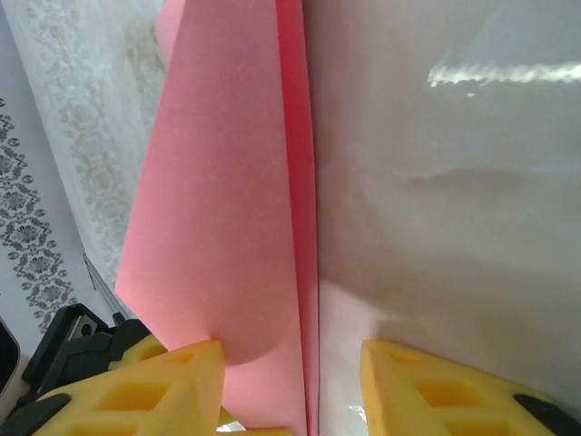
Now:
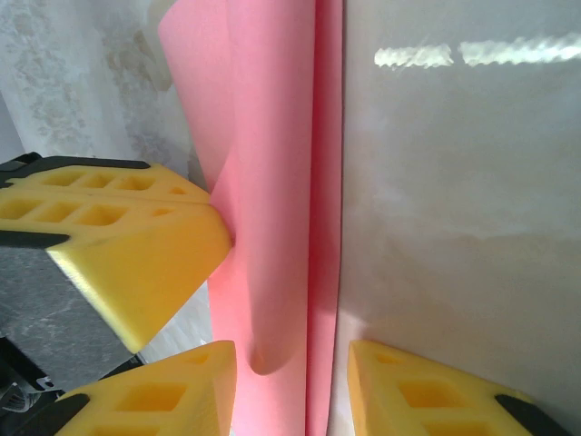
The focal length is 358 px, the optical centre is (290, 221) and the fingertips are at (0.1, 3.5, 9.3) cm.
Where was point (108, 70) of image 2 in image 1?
[128, 63]
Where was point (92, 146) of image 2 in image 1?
[114, 149]
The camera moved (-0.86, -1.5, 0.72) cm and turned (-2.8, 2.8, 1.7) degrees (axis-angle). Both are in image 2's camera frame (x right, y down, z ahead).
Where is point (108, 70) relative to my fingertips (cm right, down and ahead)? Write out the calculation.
Match in image 1: (128, 63)
Lens distortion: small
Corrected for the turn = (128, 63) rotated by (2.8, -2.8, -1.7) degrees = (97, 43)
Shift in y = 43 - 70 = -27 px
Pixels from centre = 43 - 221 = -178 px
Depth = (focal length * move down - pixels from centre * move ahead) / shift = (358 * (-1.5) - (-178) * 0.72) / (-27) = (-537 - (-128.16)) / (-27) = -408.84 / (-27) = 15.1 cm
Right of the camera: about -7.8 cm
Down from the camera: about -6.5 cm
Offset = (right, down, depth) - fingertips = (-7.8, -6.5, 15.1) - (0.1, 3.5, 9.3) = (-7.9, -10.0, 5.8) cm
If I closed now, would that point be between the fingertips? no
